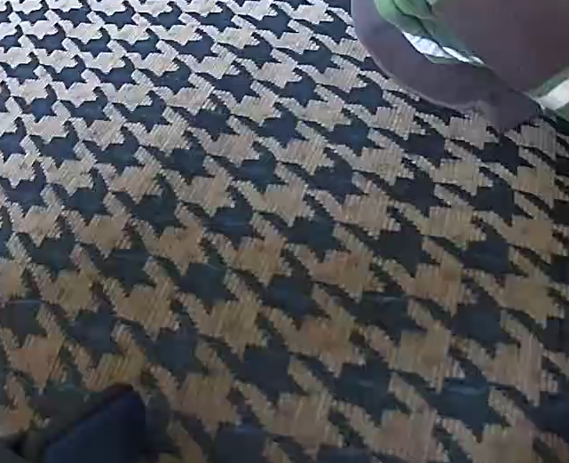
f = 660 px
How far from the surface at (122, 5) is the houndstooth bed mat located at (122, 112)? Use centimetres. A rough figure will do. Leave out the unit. 8
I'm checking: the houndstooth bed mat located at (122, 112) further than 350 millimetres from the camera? No
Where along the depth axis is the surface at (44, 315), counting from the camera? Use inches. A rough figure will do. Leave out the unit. 7
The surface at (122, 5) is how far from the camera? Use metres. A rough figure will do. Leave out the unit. 0.29
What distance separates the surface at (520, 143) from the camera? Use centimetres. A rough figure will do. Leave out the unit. 20
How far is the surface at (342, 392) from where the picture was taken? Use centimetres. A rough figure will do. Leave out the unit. 15
